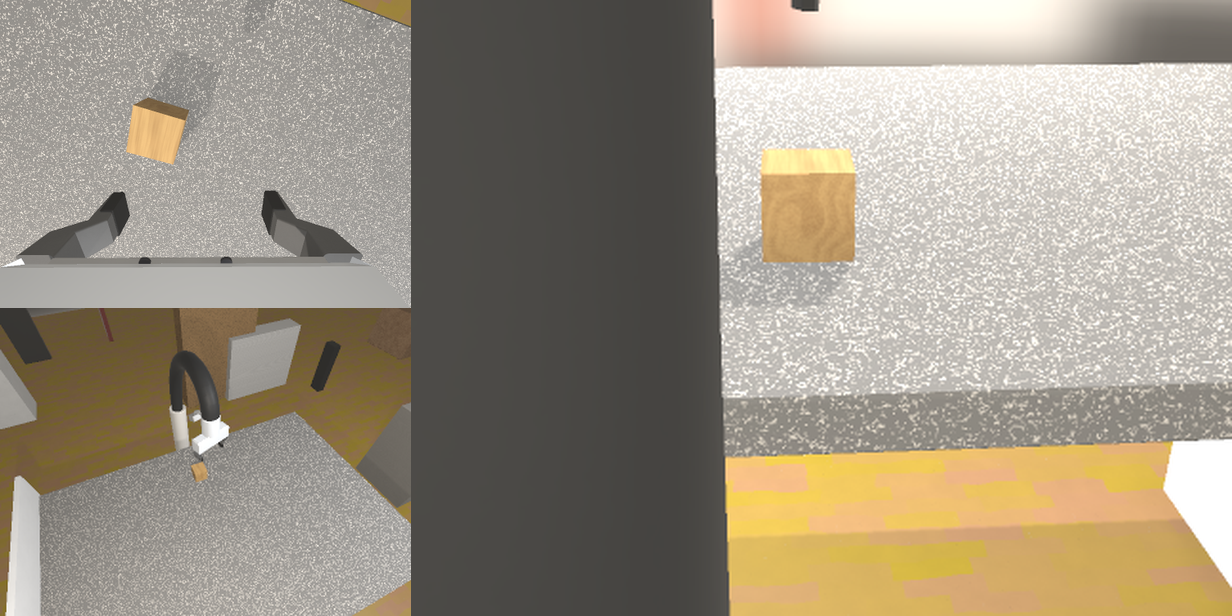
As for the cube near (x=156, y=130) and pixel (x=88, y=83), the farther away is pixel (x=88, y=83).
The distance from the cube near (x=156, y=130) to pixel (x=88, y=83) is 11.4 centimeters.
Pixel (x=75, y=78) sits 22.7 centimeters from the camera.
From the viewpoint of this photo, pixel (x=157, y=9) is 19.9 centimeters away.
Pixel (x=40, y=34) lies at roughly 20.9 centimeters from the camera.
The scene depth at pixel (x=282, y=58) is 21.9 centimeters.
Taking depth into account, pixel (x=282, y=58) and pixel (x=28, y=61) are 29.6 centimeters apart.
